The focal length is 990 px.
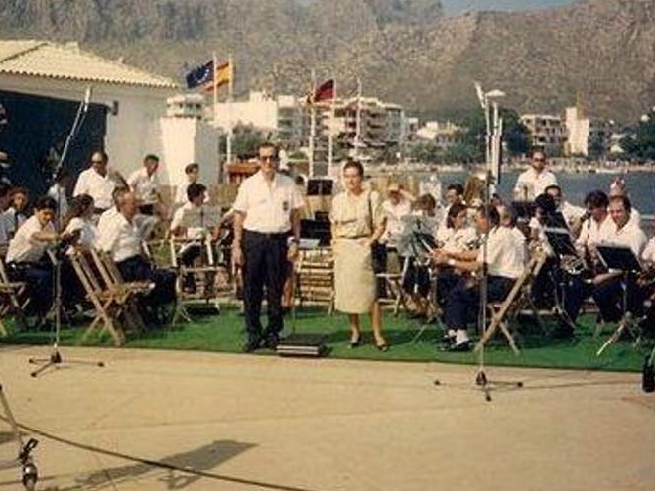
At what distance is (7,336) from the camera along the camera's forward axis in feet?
35.9

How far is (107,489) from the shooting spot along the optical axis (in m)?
5.62

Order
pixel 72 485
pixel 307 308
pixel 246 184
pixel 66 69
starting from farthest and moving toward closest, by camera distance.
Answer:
pixel 66 69 → pixel 307 308 → pixel 246 184 → pixel 72 485

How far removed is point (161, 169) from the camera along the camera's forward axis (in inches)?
1375

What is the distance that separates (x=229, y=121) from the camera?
3687 centimetres

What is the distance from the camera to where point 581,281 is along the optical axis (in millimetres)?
11664

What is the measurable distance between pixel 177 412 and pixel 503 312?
3.91 meters

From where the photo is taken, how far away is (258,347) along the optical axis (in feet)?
34.6

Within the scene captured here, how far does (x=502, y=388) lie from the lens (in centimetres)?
852

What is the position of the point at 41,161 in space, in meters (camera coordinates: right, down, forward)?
(-3.28, -0.97, 11.22)

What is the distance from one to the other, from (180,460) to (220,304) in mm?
7655

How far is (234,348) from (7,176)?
10572mm

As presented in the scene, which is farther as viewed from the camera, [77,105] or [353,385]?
[77,105]

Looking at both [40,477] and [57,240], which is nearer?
[40,477]

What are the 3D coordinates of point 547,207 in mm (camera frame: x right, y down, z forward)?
(2846, -488, 12826)

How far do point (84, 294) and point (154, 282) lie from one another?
0.89 meters

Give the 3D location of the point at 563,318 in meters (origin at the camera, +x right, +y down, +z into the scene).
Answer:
(2.74, 0.85, 11.50)

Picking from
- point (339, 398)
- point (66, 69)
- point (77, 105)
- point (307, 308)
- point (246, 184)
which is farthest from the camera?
point (66, 69)

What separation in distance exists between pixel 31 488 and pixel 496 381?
187 inches

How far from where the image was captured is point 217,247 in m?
14.4

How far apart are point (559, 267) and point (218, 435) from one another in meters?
6.05

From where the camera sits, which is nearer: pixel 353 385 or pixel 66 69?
pixel 353 385

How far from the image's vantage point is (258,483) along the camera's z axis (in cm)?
575
